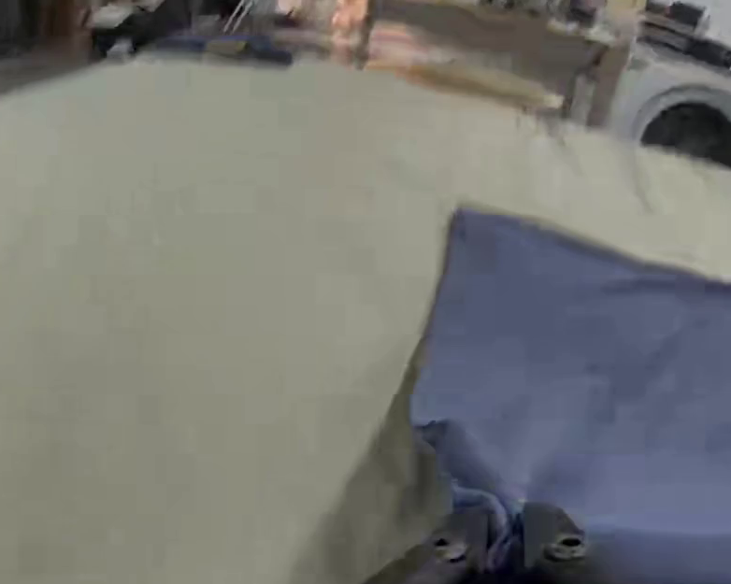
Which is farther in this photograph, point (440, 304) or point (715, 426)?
point (440, 304)

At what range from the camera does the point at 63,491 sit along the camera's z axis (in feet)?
0.808

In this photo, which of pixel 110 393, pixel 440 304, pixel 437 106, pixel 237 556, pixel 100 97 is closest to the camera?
pixel 237 556

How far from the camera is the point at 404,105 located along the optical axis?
2.910ft

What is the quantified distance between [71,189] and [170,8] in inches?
139.24

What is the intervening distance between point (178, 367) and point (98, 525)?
11.5cm

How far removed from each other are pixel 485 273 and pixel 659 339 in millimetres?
152

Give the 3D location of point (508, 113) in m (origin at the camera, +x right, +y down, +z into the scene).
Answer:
(0.274, -0.357, 0.993)

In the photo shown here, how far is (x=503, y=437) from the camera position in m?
0.274

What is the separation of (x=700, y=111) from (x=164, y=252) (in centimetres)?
160.3

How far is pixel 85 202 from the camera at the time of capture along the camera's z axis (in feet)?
1.551

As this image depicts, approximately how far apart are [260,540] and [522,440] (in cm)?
14.5

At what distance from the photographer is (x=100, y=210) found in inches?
18.28

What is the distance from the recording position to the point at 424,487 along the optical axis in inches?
10.84

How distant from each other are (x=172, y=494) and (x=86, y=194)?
1.128 ft

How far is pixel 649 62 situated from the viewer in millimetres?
1325

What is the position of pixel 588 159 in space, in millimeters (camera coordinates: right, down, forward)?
(364, -224, 813)

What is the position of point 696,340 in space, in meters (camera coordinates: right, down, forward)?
(0.264, 0.042, 0.371)

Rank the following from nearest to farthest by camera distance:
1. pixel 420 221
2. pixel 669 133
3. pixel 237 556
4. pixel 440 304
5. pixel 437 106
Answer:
pixel 237 556 < pixel 440 304 < pixel 420 221 < pixel 437 106 < pixel 669 133

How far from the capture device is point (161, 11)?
3243mm

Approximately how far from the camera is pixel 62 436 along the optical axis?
10.74 inches

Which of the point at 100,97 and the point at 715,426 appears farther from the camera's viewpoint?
the point at 100,97
